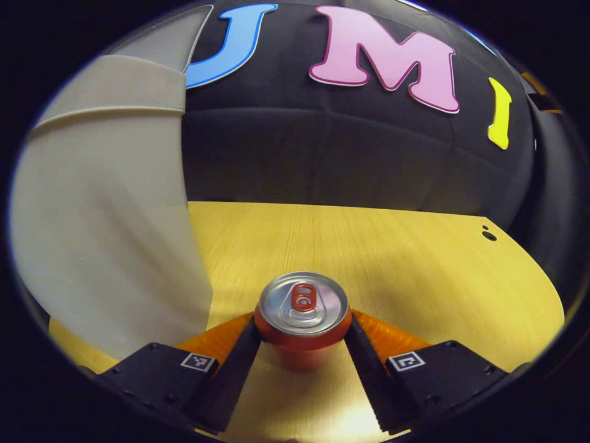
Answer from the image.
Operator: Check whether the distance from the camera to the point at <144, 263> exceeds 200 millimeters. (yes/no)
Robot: No.
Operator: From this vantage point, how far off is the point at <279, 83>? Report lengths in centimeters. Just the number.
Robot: 29.7
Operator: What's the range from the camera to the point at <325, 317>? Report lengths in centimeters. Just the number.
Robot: 10.8
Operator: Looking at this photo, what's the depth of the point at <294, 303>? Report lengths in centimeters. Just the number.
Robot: 11.3
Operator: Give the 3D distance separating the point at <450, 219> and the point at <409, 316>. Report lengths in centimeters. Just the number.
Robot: 44.1
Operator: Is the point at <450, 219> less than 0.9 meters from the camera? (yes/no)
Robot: Yes.
